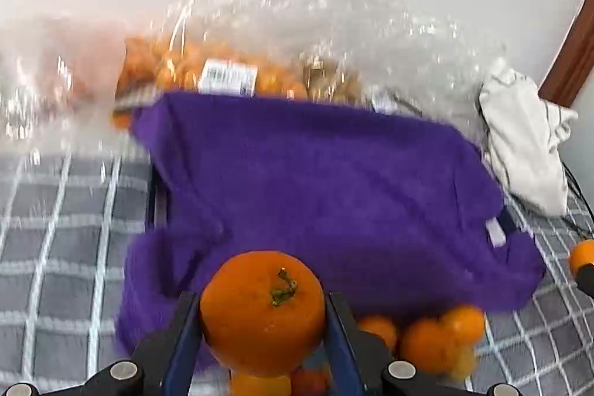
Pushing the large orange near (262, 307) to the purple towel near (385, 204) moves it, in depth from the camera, farther
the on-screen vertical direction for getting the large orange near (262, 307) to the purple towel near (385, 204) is up
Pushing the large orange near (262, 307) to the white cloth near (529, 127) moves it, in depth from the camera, farther
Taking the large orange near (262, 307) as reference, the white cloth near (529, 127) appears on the right side in the photo.
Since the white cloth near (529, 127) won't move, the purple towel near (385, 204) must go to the right in the image to meet it.
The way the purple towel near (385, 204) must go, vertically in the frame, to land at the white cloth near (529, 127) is up.
